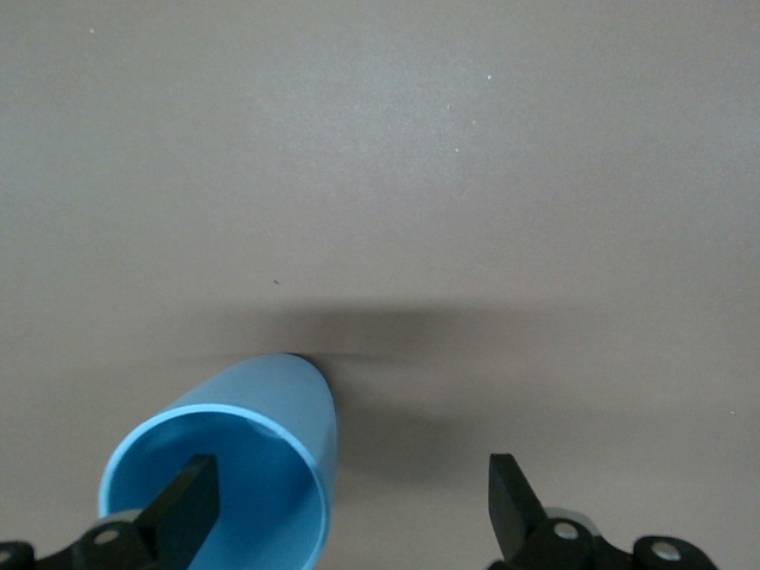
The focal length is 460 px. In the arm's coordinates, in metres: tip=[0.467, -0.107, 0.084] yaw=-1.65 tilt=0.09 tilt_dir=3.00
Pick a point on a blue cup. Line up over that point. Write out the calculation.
Blue cup: at (232, 469)
Going straight down, the gripper lands at: (365, 378)
Offset right in the image: about -0.060 m
Offset up in the image: about -0.027 m
Image right, in the arm's axes = (cos(yaw), sin(yaw)) = (cos(-1.65), sin(-1.65)) = (-0.079, -0.997)
Image up, in the arm's axes = (-sin(yaw), cos(yaw)) = (0.997, -0.079)
Move = offset right * image right + offset up * image up = -0.060 * (-0.079, -0.997) + (-0.027) * (0.997, -0.079) = (-0.022, 0.062) m
Goal = tip + move = (0.467, -0.107) + (-0.022, 0.062) = (0.445, -0.045) m
Distance to move = sqrt((-0.022)^2 + 0.062^2) = 0.066 m
Lined up to begin with (within 0.02 m)? 0.066 >= 0.02, so no
